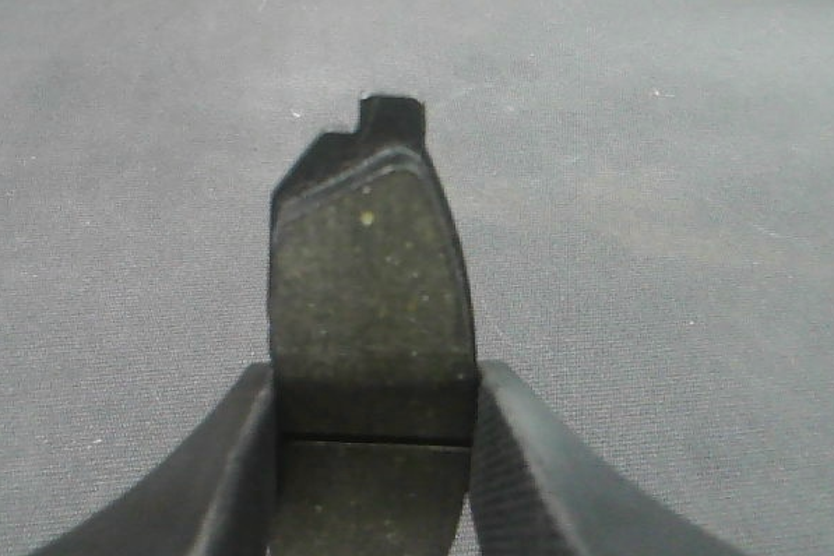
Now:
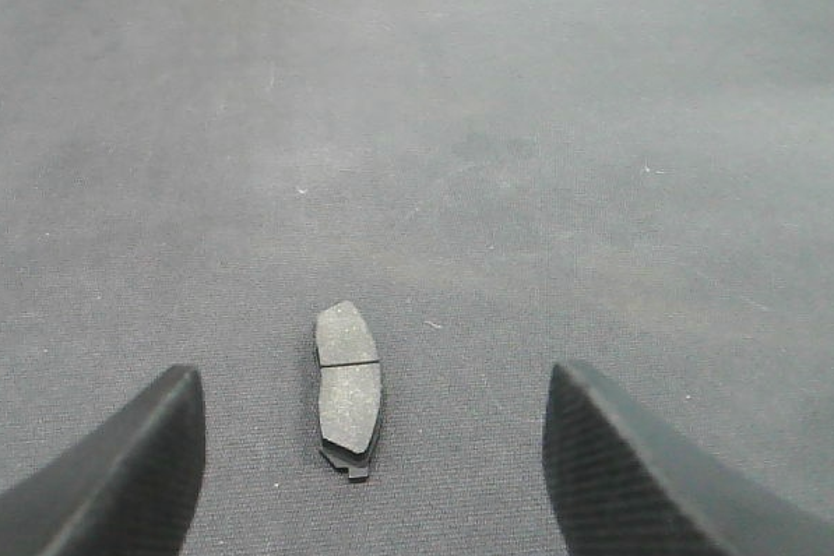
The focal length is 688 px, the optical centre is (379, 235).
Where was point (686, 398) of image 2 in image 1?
[689, 324]
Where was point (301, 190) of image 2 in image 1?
[296, 114]
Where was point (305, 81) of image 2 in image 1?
out of view
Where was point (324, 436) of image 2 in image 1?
hidden
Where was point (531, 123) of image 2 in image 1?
[537, 44]
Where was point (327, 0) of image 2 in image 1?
out of view
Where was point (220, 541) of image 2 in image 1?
hidden
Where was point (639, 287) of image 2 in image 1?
[644, 213]
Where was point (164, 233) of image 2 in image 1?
[154, 157]
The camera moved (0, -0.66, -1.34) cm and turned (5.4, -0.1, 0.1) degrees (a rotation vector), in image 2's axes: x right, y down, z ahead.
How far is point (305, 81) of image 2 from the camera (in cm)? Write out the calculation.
In image 1: out of view, so can't triangulate
Depth ≈ 64.3 cm
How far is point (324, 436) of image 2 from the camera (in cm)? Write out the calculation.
In image 1: hidden, so can't triangulate
Depth ≈ 34.2 cm
